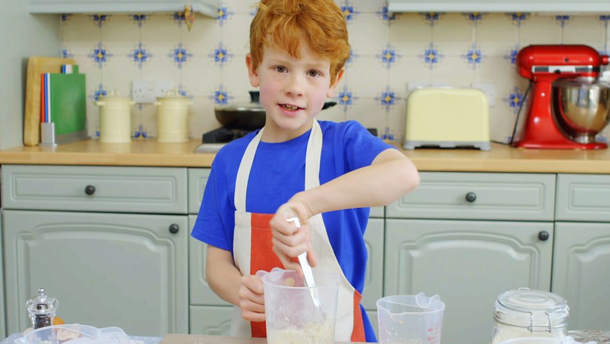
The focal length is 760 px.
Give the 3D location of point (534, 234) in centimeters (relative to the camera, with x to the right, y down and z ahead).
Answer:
(65, 18, 219)

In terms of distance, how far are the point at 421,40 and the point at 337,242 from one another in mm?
1619

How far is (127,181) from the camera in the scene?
224cm

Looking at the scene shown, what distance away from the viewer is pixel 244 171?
49.0 inches

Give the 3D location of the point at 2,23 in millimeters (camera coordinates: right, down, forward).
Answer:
(-923, -452, 2328)

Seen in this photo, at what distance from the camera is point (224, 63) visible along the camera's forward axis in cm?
274

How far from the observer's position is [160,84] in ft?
9.09

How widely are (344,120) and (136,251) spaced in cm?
90

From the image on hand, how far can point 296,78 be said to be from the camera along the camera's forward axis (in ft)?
3.63

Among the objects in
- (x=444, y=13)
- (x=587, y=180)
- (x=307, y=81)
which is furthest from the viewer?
(x=444, y=13)

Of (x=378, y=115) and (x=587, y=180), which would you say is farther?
(x=378, y=115)

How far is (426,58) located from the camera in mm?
2692

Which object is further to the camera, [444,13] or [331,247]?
[444,13]

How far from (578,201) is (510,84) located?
2.16ft

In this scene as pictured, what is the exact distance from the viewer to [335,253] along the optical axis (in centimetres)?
121

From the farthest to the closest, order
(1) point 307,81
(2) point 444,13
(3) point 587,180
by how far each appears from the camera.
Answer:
(2) point 444,13
(3) point 587,180
(1) point 307,81

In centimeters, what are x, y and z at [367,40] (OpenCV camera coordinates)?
(22, -46, 270)

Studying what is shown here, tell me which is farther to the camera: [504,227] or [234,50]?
[234,50]

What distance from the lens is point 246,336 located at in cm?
121

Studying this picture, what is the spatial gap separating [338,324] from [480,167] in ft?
3.61

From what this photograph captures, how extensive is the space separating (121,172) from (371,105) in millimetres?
941

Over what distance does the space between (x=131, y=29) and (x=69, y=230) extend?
84cm

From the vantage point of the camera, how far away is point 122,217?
226 centimetres
